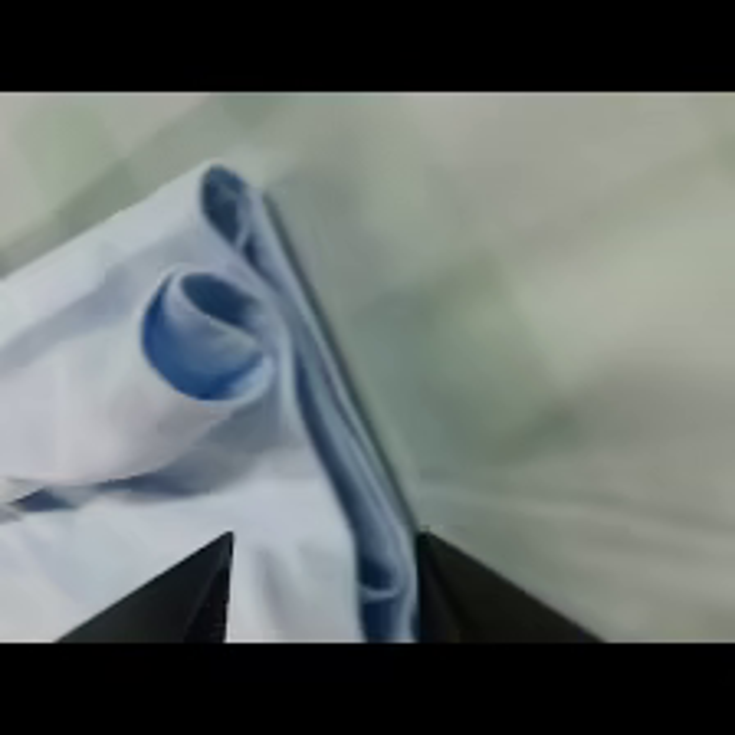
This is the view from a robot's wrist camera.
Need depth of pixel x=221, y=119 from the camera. 17.2 centimetres
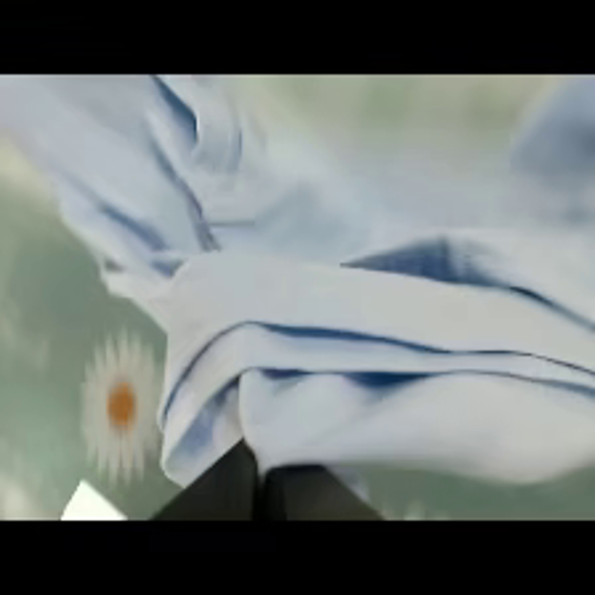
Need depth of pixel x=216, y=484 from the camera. 15.2 centimetres
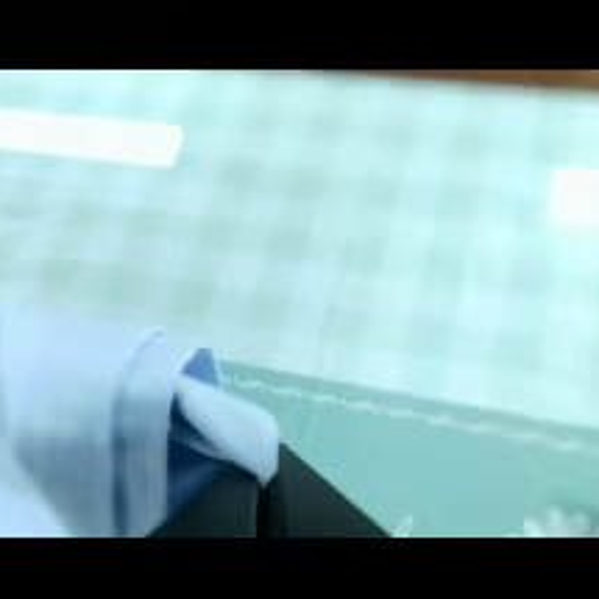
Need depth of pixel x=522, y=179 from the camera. 66.0 centimetres
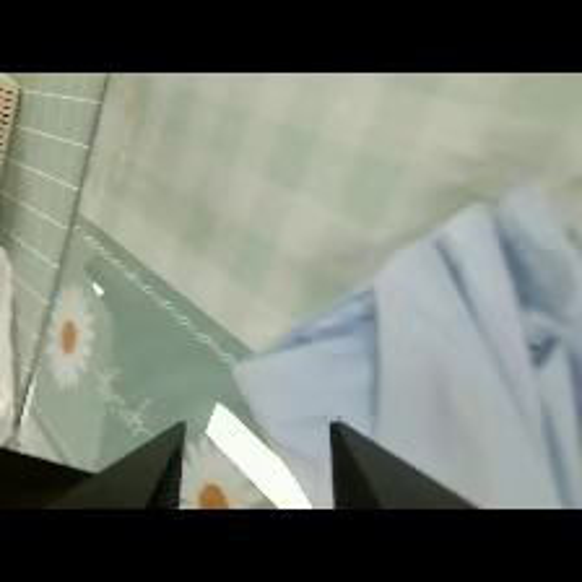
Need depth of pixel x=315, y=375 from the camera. 39.0 centimetres
